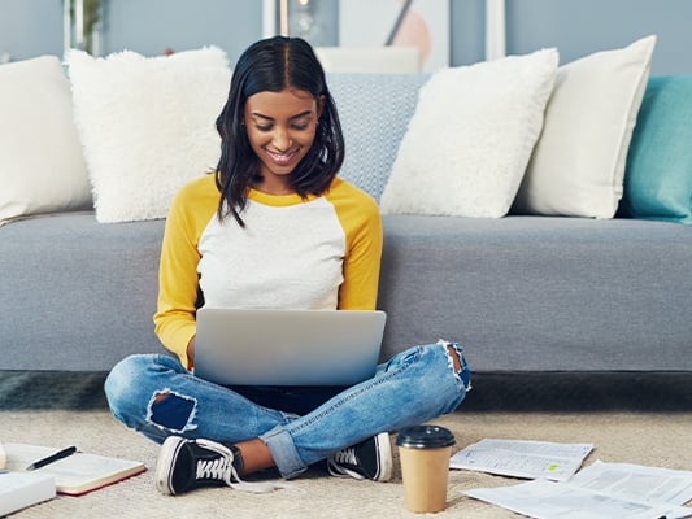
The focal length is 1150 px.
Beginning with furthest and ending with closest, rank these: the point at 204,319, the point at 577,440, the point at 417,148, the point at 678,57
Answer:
the point at 678,57 → the point at 417,148 → the point at 577,440 → the point at 204,319

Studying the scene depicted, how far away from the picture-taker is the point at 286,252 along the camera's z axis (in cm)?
213

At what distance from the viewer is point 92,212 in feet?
9.24

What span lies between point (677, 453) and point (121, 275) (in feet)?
3.89

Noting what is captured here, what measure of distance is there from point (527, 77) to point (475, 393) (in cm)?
78

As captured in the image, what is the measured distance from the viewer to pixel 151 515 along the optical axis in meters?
1.78

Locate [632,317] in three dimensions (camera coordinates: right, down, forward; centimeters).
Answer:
(61, 12, 246)

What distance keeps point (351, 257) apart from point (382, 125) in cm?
86

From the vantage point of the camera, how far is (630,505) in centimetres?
176

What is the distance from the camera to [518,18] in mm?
5687

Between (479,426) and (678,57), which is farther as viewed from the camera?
(678,57)

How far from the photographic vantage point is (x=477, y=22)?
5713mm

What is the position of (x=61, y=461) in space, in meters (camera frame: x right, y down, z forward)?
(-0.51, 0.36, 2.04)

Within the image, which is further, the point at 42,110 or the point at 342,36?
the point at 342,36

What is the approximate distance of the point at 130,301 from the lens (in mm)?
2445

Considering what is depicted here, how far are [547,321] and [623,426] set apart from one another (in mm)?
281

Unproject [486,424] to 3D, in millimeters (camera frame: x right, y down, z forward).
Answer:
(302, 356, 2482)

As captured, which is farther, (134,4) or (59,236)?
(134,4)

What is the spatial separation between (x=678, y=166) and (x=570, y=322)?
522mm

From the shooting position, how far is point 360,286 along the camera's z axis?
7.20 feet

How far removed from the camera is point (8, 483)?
1.80 metres

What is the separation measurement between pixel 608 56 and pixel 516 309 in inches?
29.6

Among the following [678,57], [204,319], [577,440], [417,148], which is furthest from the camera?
[678,57]
